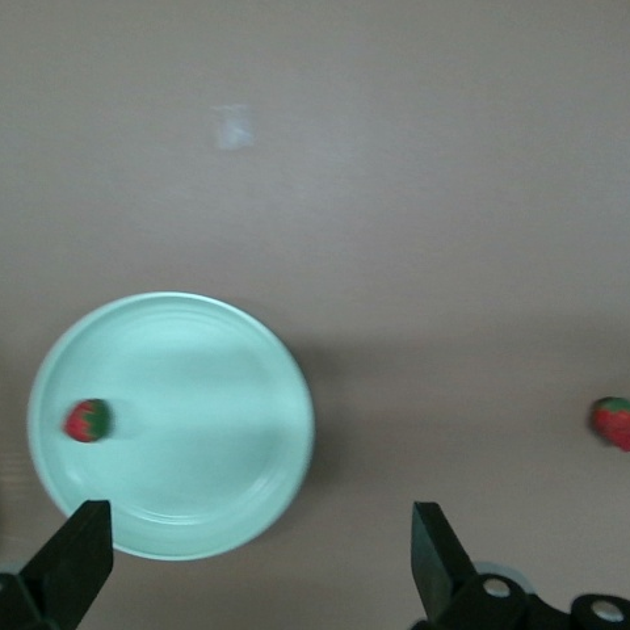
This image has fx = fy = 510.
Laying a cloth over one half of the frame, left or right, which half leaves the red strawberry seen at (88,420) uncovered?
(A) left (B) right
(B) right

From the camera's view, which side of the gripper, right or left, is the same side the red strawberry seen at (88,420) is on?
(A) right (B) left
(B) left

